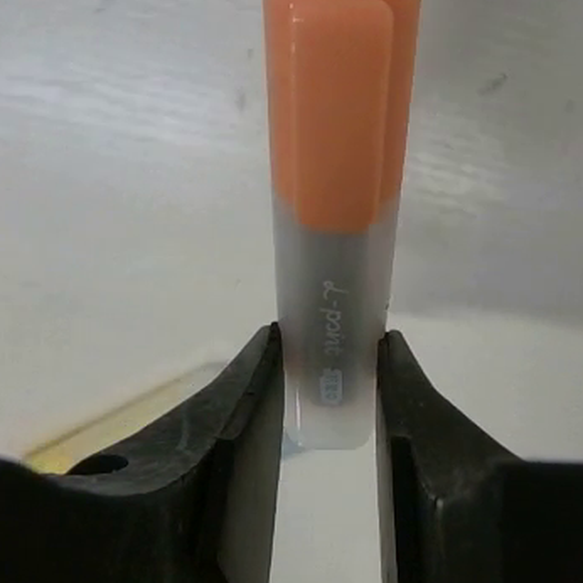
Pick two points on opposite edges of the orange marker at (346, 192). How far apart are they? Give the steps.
Physical size ≈ 2.1 cm
Endpoints: (273, 192), (398, 192)
Size in the image = 398 - 273 = 125 px
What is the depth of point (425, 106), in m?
0.166
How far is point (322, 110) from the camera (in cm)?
9.9
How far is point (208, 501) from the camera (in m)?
0.075
